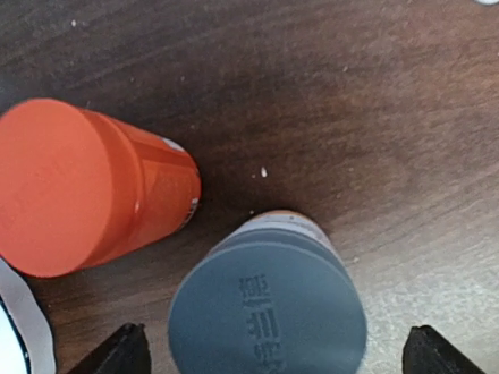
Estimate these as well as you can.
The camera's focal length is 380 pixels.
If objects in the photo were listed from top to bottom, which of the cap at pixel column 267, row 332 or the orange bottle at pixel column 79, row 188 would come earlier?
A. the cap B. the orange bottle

B. the orange bottle

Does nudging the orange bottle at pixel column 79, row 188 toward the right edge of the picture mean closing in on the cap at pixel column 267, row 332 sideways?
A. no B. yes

B. yes

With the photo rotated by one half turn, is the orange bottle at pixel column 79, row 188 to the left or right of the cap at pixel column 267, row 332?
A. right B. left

A. right

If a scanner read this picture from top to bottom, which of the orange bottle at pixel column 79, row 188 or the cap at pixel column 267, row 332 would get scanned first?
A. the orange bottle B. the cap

A. the orange bottle

